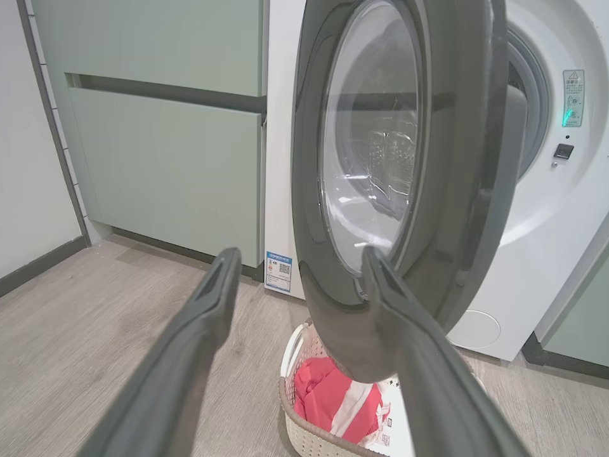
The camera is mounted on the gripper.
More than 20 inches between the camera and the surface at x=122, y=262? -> Yes
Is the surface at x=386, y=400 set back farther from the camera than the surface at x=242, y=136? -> No
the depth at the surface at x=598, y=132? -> ~16.8 inches
